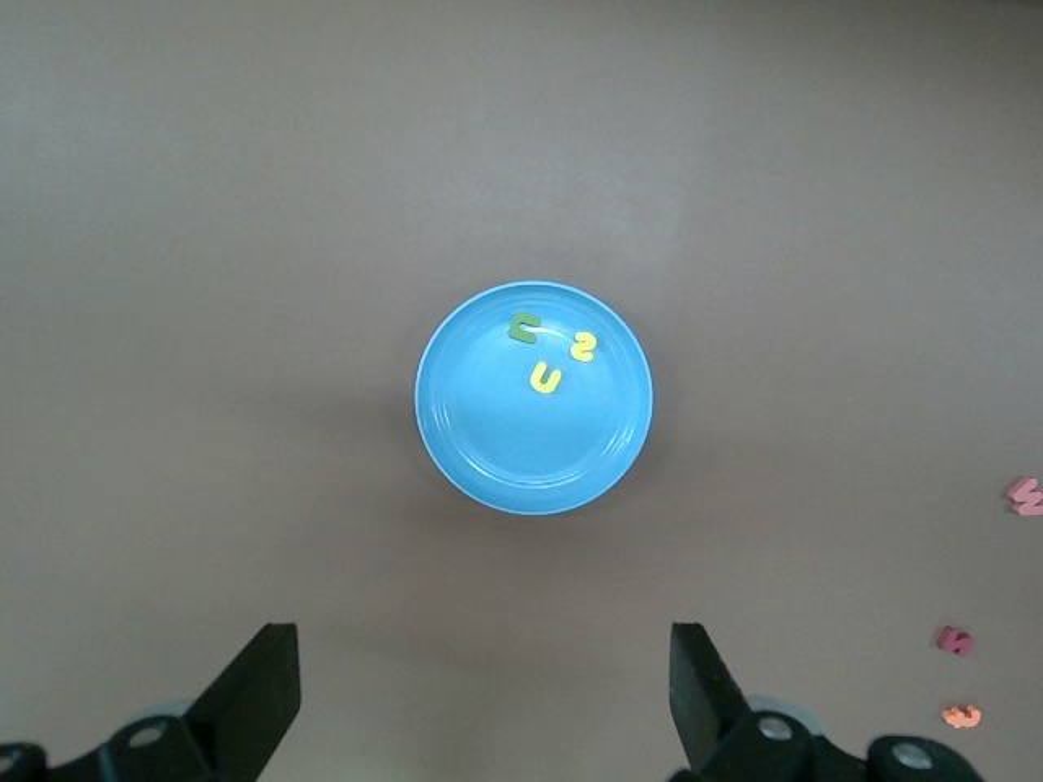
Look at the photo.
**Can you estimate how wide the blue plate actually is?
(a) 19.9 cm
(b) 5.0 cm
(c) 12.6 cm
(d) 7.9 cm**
a

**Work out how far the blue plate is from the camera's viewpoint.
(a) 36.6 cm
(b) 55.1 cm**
b

